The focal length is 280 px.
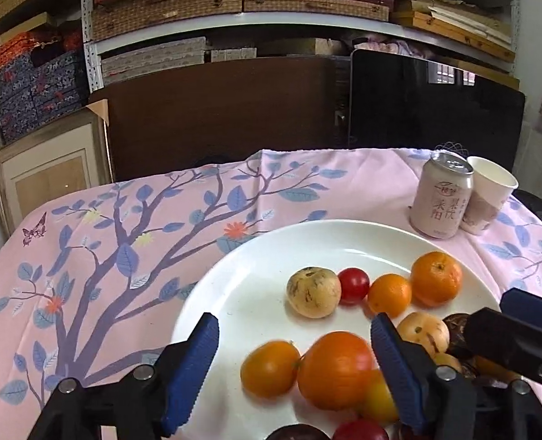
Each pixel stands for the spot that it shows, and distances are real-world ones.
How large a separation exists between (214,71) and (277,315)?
0.886 metres

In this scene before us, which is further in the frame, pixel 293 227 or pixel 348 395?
pixel 293 227

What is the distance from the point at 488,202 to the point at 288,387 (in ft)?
0.972

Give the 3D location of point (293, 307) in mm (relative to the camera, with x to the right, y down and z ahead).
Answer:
(17, 71, 217)

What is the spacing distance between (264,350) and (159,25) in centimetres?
101.7

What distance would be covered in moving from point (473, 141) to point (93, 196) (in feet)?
4.425

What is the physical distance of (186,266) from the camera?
0.263 metres

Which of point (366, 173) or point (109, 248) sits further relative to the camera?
point (366, 173)

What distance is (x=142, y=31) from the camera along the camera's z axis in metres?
0.725

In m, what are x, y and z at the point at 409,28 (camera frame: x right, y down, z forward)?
(0.524, -0.788, 0.821)

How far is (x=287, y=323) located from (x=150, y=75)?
953mm

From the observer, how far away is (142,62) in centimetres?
81.9

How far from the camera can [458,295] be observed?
200 mm

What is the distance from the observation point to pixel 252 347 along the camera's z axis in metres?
0.189

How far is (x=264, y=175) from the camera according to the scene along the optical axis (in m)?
0.403

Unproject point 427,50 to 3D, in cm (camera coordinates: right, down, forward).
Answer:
(68.2, -79.9, 95.1)

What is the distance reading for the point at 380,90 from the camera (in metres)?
0.853

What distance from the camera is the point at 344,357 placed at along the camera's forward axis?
0.129 metres

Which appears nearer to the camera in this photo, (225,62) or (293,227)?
(293,227)

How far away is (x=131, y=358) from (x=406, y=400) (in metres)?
0.201

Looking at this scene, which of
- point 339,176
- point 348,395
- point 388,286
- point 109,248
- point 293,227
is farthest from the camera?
point 339,176

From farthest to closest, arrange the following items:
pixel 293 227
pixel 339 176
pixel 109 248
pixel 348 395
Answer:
pixel 339 176 > pixel 109 248 > pixel 293 227 > pixel 348 395

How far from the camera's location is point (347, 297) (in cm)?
20.8
